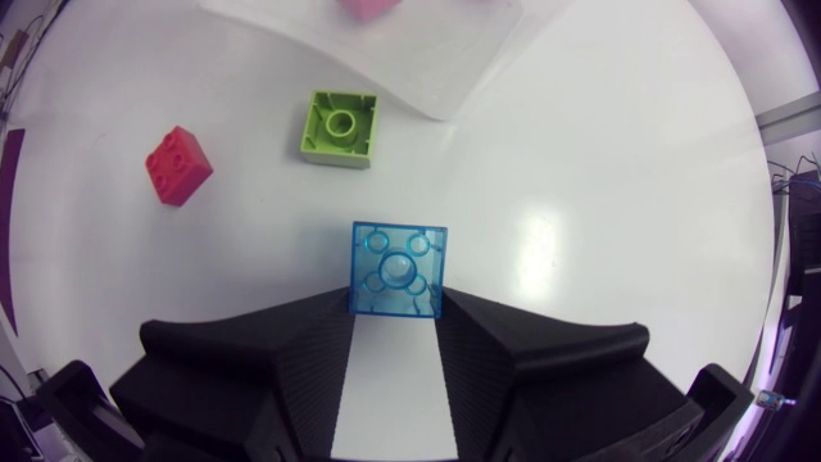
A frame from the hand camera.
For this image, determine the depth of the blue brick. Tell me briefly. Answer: Depth: 95 millimeters.
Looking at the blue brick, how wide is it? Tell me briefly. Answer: I'd put it at 31 millimeters.
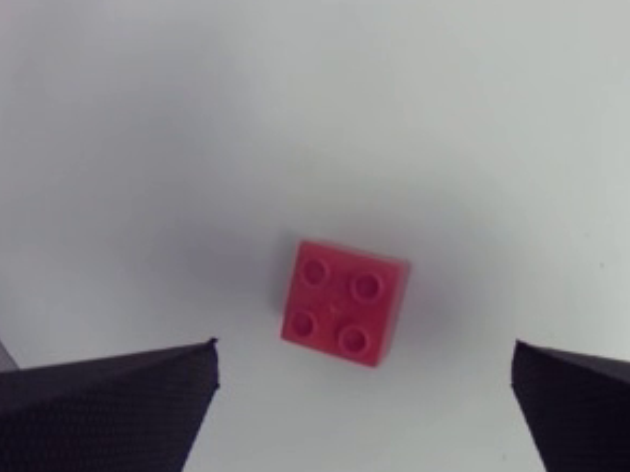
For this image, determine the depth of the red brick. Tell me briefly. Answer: Depth: 141 millimeters.
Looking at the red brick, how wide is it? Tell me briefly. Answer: I'd put it at 33 millimeters.
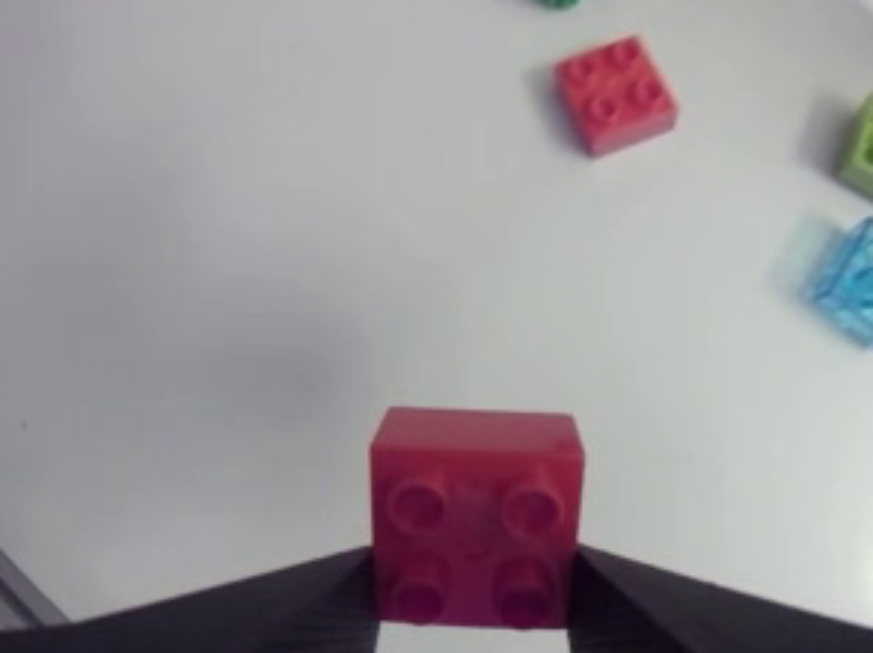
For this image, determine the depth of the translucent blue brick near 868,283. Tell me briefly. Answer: Depth: 186 millimeters.
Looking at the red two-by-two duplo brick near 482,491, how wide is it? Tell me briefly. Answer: I'd put it at 30 millimeters.
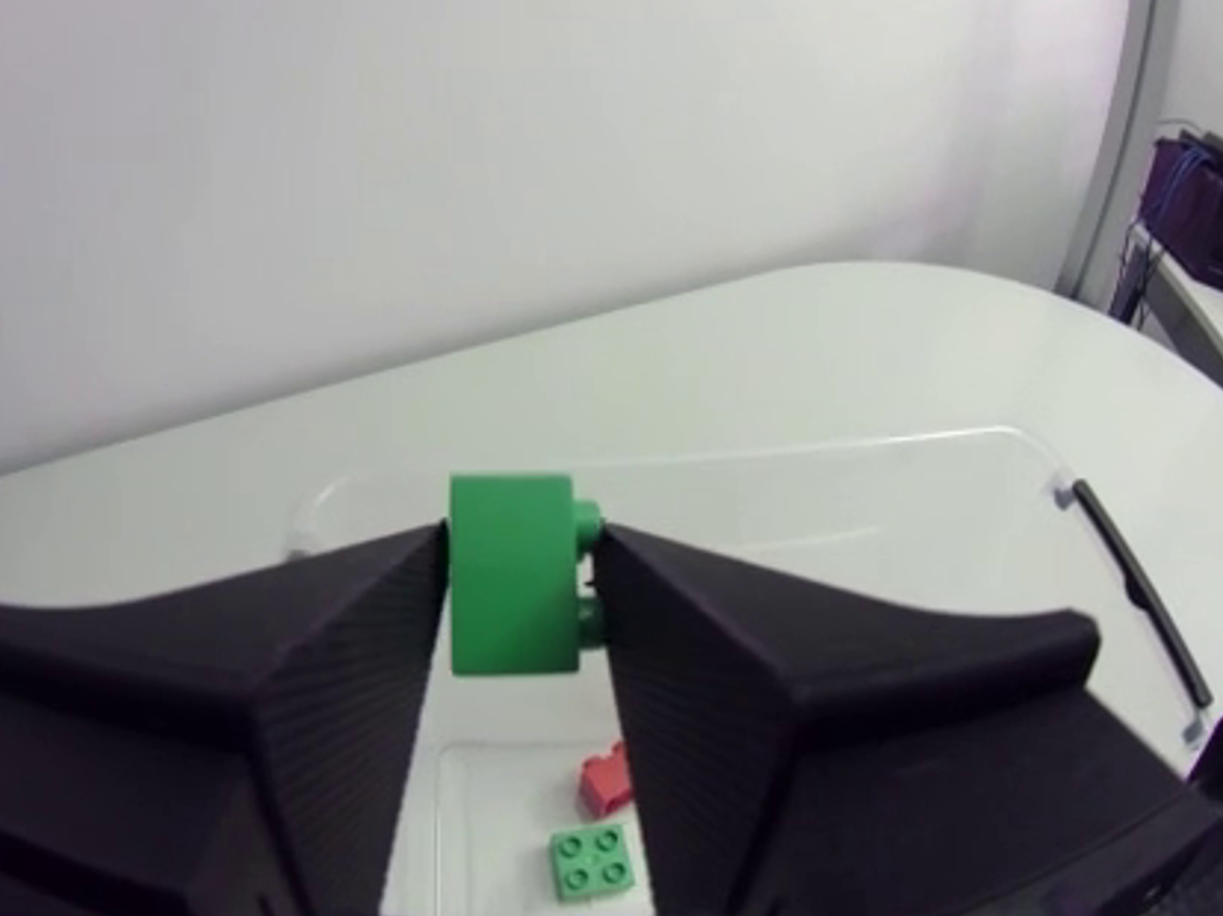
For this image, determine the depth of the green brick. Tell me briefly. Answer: Depth: 95 millimeters.
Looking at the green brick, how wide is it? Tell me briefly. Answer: I'd put it at 20 millimeters.
